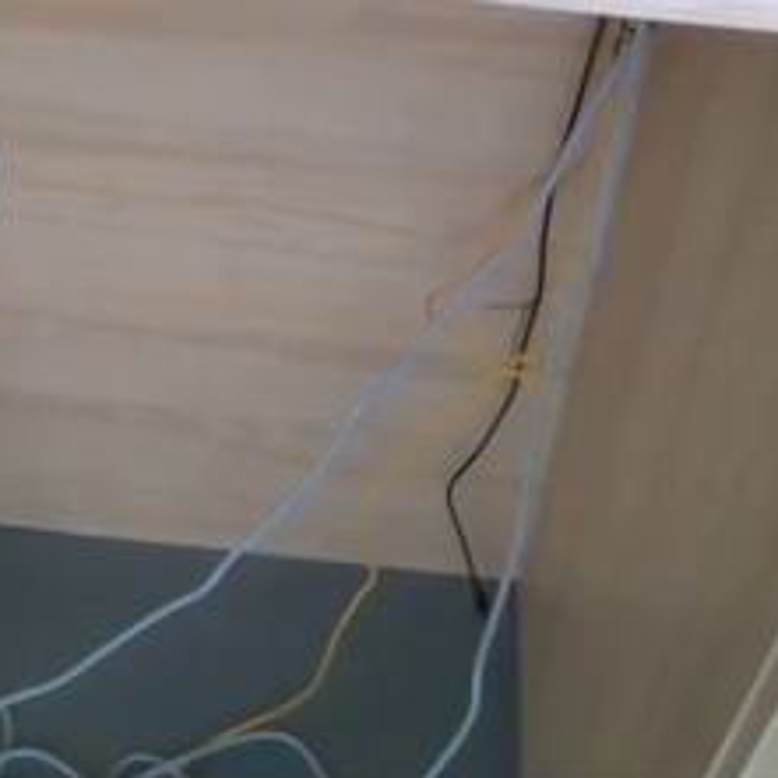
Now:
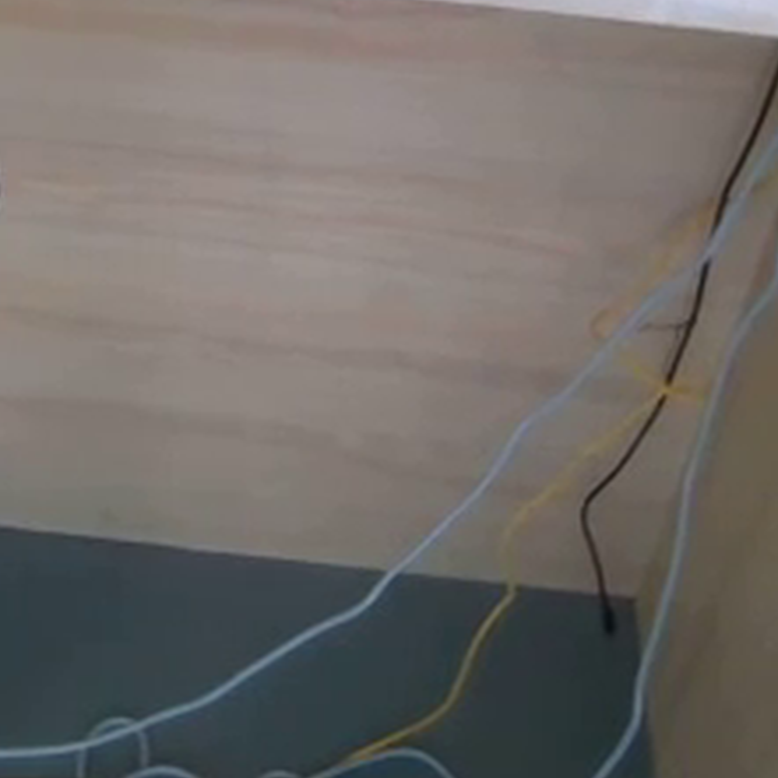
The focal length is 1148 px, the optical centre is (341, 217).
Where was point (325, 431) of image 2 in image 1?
[191, 413]
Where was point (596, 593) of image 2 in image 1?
[466, 574]
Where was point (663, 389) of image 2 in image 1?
[506, 368]
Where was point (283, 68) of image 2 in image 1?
[108, 47]
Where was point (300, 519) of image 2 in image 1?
[177, 501]
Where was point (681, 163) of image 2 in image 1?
[510, 141]
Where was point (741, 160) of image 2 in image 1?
[568, 138]
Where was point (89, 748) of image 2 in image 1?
out of view
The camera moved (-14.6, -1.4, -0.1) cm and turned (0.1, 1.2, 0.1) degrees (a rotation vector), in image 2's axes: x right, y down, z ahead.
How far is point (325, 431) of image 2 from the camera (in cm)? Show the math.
In image 1: (191, 413)
Lens distortion: small
Corrected for the turn = (191, 413) rotated by (-0.1, -1.2, -0.1) degrees = (167, 416)
Parallax in x = 167 - 325 = -158 px
Pixels from centre = 167 - 341 = -174 px
Depth = (focal length × move right - pixels from centre × move ahead) / parallax = (1148 × (-14.6) - (-174) × (-0.1)) / (-158) = (-16760.8 - 17.4) / (-158) = -16778.2 / (-158) = 106.2 cm
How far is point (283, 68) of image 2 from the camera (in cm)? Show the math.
In image 1: (108, 47)
Lens distortion: small
Corrected for the turn = (108, 47) rotated by (-0.1, -1.2, -0.1) degrees = (83, 49)
Parallax in x = 83 - 283 = -200 px
Pixels from centre = 83 - 341 = -258 px
Depth = (focal length × move right - pixels from centre × move ahead) / parallax = (1148 × (-14.6) - (-258) × (-0.1)) / (-200) = (-16760.8 - 25.8) / (-200) = -16786.6 / (-200) = 83.9 cm
